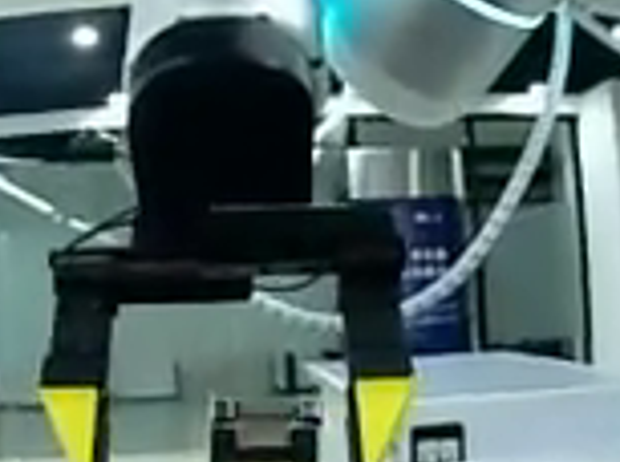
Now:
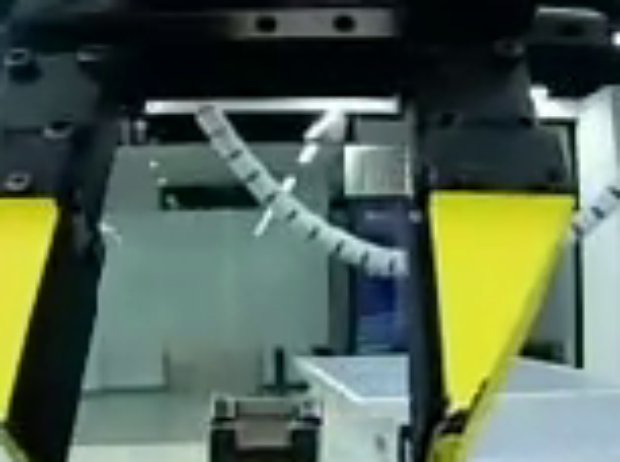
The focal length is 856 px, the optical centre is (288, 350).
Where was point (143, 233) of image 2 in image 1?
hidden
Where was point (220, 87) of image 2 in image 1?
moved
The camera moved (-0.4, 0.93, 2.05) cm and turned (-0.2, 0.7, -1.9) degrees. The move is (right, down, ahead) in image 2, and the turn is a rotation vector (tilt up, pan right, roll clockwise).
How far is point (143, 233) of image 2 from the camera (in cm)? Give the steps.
Match in image 1: hidden, so can't triangulate
Depth ≈ 543.7 cm
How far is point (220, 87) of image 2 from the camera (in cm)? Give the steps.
Match in image 1: it moved, so can't triangulate
Depth ≈ 17.3 cm
